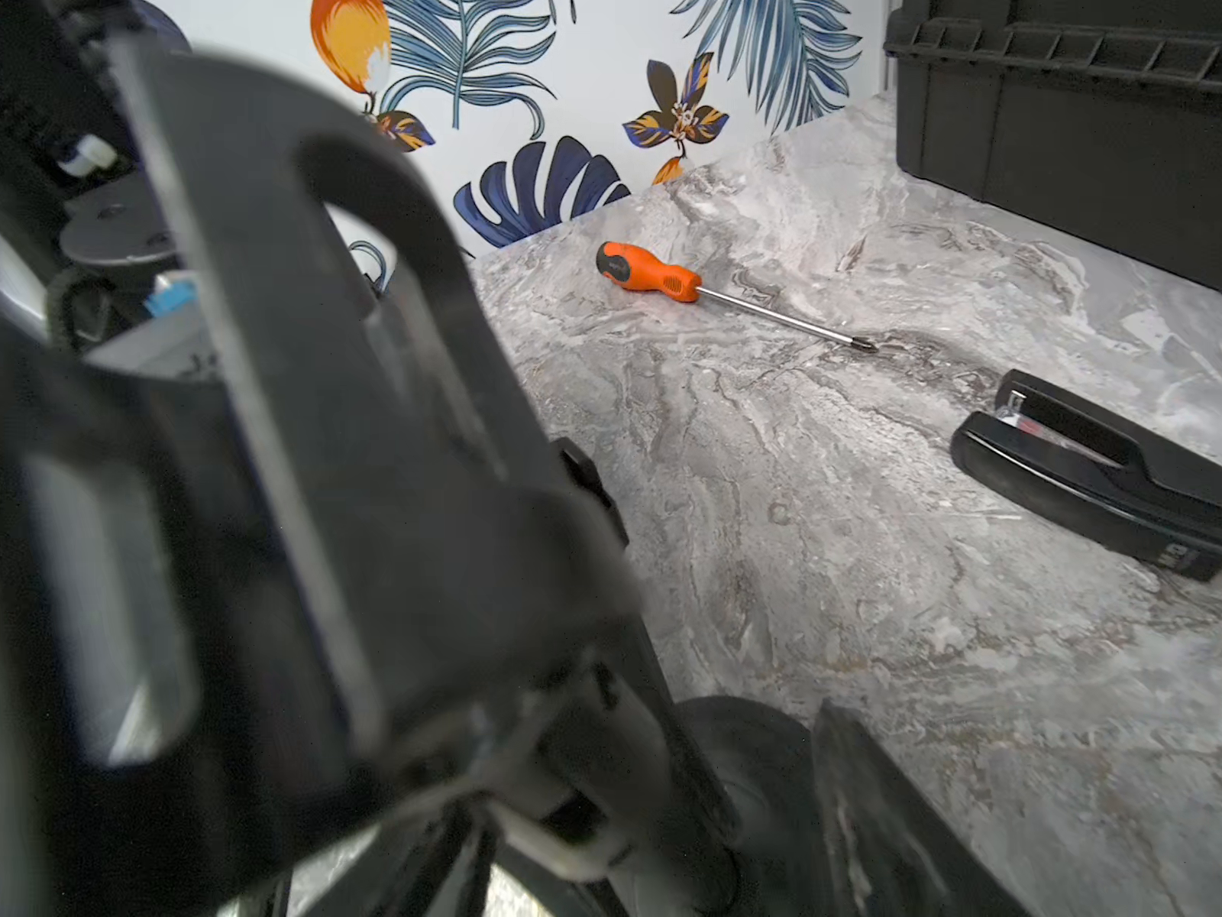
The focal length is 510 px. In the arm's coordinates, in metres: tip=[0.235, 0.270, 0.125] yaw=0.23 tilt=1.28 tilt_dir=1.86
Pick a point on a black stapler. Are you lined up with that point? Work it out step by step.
Black stapler: pixel (1087, 469)
Where the gripper would land if lowered vertically: (733, 873)
Gap right in the picture ≈ 0.164 m
Gap up in the picture ≈ 0.118 m
Picture right, in the arm's axes = (cos(yaw), sin(yaw)) = (cos(0.23), sin(0.23)) = (0.974, 0.228)
Picture up, in the arm's axes = (-sin(yaw), cos(yaw)) = (-0.228, 0.974)
Move = gap right · picture right + gap up · picture up = 0.164 · (0.974, 0.228) + 0.118 · (-0.228, 0.974) = (0.133, 0.152) m
Goal = tip + move = (0.235, 0.270) + (0.133, 0.152) = (0.368, 0.422) m
Length of the move = √(0.133² + 0.152²) = 0.202 m
Lined up (within 0.02 m)? 0.202 ≥ 0.02, so no
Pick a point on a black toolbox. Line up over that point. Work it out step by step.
Black toolbox: pixel (1204, 135)
Where the gripper would land if lowered vertically: (733, 873)
Gap right in the picture ≈ 0.281 m
Gap up in the picture ≈ 0.266 m
Picture right, in the arm's axes = (cos(yaw), sin(yaw)) = (cos(0.23), sin(0.23)) = (0.974, 0.228)
Picture up, in the arm's axes = (-sin(yaw), cos(yaw)) = (-0.228, 0.974)
Move = gap right · picture right + gap up · picture up = 0.281 · (0.974, 0.228) + 0.266 · (-0.228, 0.974) = (0.213, 0.323) m
Goal = tip + move = (0.235, 0.270) + (0.213, 0.323) = (0.448, 0.593) m
Length of the move = √(0.213² + 0.323²) = 0.387 m
Lined up to begin with (within 0.02 m)? 0.387 ≥ 0.02, so no
